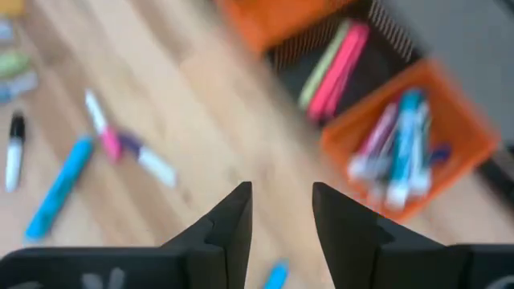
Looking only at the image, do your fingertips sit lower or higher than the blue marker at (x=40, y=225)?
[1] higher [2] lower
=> 1
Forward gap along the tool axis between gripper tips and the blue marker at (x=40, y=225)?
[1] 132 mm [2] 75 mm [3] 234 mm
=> 1
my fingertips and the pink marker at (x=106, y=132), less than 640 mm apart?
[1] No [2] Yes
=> 2
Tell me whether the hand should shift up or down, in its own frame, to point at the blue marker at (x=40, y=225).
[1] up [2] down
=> 2
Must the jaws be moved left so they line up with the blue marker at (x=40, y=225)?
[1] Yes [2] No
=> 1
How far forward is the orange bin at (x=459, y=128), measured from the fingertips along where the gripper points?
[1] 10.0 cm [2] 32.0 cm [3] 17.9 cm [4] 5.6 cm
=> 3
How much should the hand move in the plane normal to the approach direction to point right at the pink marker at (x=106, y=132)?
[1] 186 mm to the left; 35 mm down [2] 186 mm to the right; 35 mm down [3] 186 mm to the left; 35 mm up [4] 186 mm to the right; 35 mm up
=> 1
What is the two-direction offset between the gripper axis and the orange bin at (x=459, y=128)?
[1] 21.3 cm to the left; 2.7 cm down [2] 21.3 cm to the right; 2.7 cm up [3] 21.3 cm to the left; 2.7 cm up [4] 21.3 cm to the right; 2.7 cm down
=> 4
